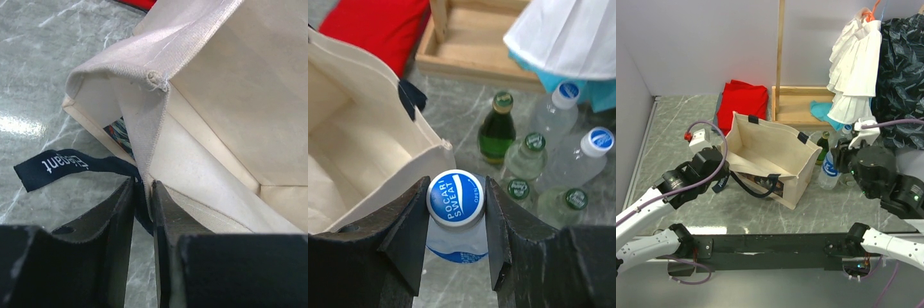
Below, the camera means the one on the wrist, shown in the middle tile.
What is the distance between the camera and the point at (411,60)? Approx. 60.0 centimetres.
How far is the blue Pocari Sweat cap at (455,198) from me, looking through this camera? Approx. 12.7 centimetres.
Find the depth of the point at (497,196). Approx. 11.0 centimetres.
Next, the distance between the blue Pocari Sweat cap at (455,198) and the point at (607,12). Approx. 17.9 centimetres.
Relative to the point at (607,12), how far back does the point at (493,120) sit? Approx. 19.3 centimetres.
What distance is the point at (339,50) from the camera at? Approx. 31.4 centimetres.
how about the point at (321,79), is it farther than 86 centimetres from the camera
(Y/N) N.
